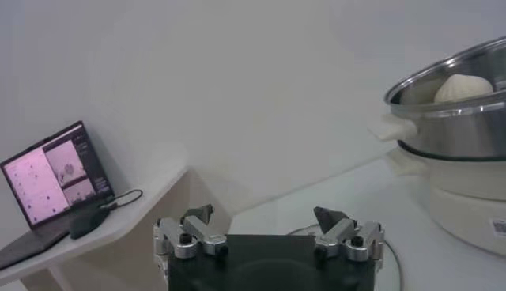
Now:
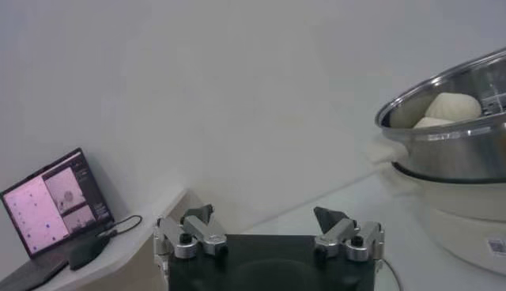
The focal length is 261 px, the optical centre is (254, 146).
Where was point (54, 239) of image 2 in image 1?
[54, 211]
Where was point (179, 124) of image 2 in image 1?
[182, 100]
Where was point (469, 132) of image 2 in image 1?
[481, 108]
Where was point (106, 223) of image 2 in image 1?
[106, 197]
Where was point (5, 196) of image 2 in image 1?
[5, 167]
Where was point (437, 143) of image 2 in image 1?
[448, 120]
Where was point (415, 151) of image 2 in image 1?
[424, 128]
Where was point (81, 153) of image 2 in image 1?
[82, 125]
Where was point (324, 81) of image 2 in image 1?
[332, 62]
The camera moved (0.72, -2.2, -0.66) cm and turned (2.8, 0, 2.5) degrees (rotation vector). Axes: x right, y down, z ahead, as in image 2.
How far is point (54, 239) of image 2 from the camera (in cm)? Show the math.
Same point in image 1: (54, 211)
Lens distortion: small
With the camera's turn undone = (54, 211) rotated by (-2.8, 0, -2.5) degrees = (54, 234)
Disparity in y = 234 − 239 = -5 px, too small to triangulate
Estimated depth ≈ 86.0 cm
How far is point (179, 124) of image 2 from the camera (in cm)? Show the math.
Same point in image 1: (182, 100)
Lens distortion: small
With the camera's turn undone = (182, 100) rotated by (-2.8, 0, -2.5) degrees = (181, 116)
Disparity in y = 116 − 124 = -8 px, too small to triangulate
Estimated depth ≈ 77.1 cm
